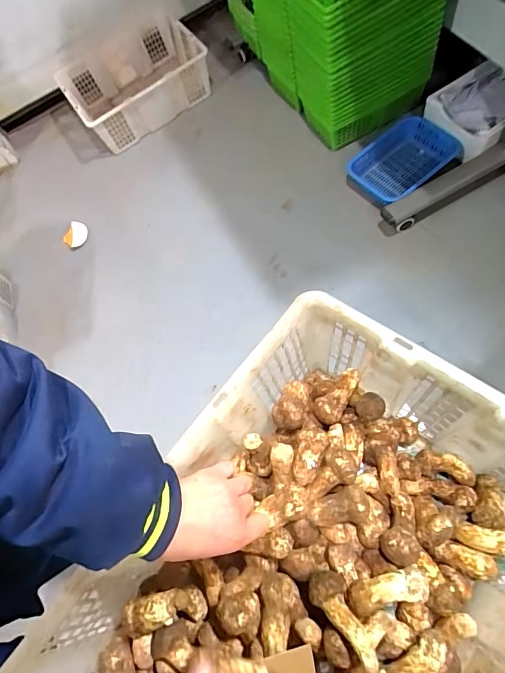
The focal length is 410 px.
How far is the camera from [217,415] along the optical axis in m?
0.407

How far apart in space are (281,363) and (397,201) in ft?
2.653

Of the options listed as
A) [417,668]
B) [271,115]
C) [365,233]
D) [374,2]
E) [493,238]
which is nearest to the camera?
[417,668]

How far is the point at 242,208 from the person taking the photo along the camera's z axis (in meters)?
1.366

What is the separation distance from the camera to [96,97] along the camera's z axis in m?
1.632

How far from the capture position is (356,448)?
1.574 ft

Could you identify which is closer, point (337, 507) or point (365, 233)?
point (337, 507)

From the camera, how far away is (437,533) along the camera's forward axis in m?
0.408

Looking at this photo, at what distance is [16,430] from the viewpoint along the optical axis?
28.2 cm

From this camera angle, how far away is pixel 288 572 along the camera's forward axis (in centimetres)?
43.7

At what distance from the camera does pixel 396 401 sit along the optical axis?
480 mm

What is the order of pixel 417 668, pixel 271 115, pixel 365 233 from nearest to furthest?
pixel 417 668, pixel 365 233, pixel 271 115

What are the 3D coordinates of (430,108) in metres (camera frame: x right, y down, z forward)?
(0.486, -0.624, 1.126)

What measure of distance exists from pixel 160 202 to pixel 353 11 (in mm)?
794

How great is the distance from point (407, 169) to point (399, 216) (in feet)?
0.655

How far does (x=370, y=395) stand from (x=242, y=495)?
0.592ft

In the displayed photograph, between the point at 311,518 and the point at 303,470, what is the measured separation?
51 millimetres

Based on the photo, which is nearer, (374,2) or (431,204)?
(374,2)

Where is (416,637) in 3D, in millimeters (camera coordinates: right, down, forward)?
(158, 291, 396)

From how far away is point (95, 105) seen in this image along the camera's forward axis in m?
1.664

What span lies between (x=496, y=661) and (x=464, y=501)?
0.457ft

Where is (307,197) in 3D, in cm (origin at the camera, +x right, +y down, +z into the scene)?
(16.8, -42.5, 125.8)

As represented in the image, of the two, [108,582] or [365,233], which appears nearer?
[108,582]
